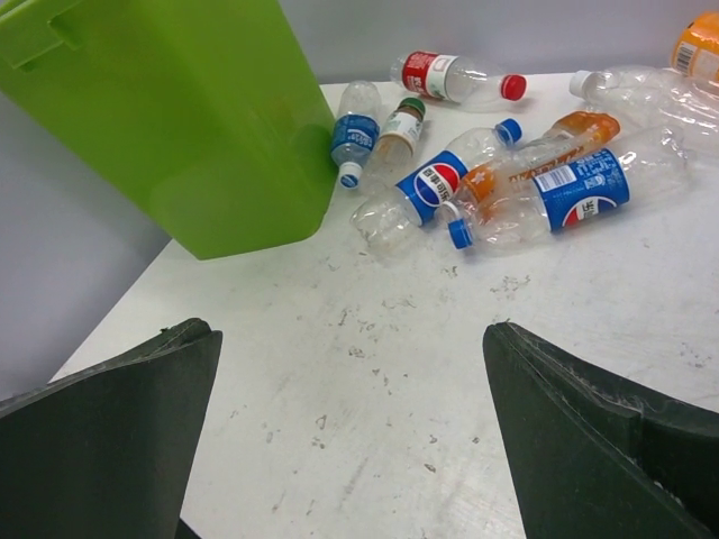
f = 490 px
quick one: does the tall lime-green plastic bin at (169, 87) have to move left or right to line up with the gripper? Right
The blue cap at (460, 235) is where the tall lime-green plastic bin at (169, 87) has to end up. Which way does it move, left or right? Right
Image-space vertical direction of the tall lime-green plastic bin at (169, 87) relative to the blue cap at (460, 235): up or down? Up
